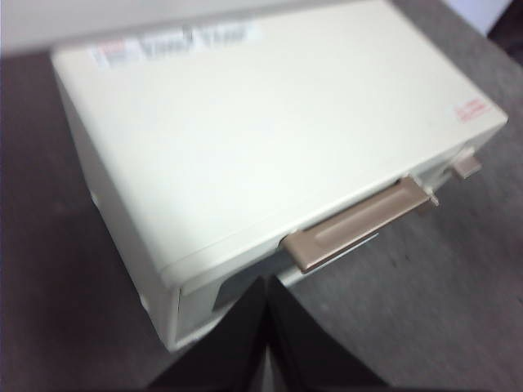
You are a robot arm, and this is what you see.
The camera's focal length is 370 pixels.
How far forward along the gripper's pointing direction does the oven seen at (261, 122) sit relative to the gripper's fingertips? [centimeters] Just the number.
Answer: 18.0
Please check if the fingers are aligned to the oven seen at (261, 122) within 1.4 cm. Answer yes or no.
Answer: no
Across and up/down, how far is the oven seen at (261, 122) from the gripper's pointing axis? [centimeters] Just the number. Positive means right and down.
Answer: [-0.5, -2.5]
